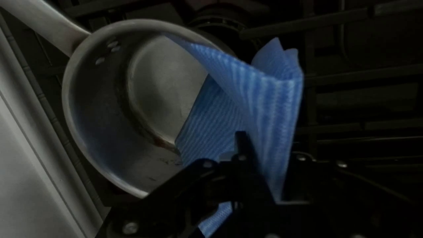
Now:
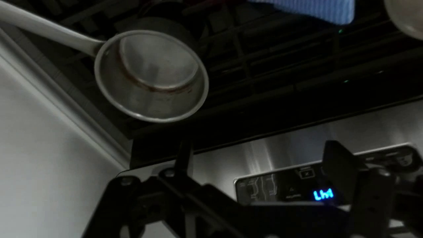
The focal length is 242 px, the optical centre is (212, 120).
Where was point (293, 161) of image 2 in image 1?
out of view
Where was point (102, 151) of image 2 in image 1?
[66, 211]
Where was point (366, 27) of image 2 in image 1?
out of view
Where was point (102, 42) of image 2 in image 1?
[89, 34]
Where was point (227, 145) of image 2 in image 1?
out of view
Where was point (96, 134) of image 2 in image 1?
[66, 184]
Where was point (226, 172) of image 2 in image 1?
out of view
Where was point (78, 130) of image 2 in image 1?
[42, 172]
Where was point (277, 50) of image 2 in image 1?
[375, 131]
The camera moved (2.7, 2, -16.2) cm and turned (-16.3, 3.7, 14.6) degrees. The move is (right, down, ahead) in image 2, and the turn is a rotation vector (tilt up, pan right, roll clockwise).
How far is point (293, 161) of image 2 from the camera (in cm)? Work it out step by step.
In image 1: out of view, so can't triangulate
Depth ≈ 42.4 cm
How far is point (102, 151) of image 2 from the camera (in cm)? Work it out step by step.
In image 1: (66, 211)
Lens distortion: small
Without the rotation = (66, 211) rotated by (16.3, -3.7, -14.6) degrees = (76, 174)
Parallax in x = 76 - 102 = -26 px
Pixels from centre = 76 - 212 = -136 px
Depth = (focal length · move right - pixels from centre · move ahead) / parallax = (242 · 2.7 - (-136) · (-16.2)) / (-26) = (653.4 - 2203.2) / (-26) = -1549.8 / (-26) = 59.6 cm
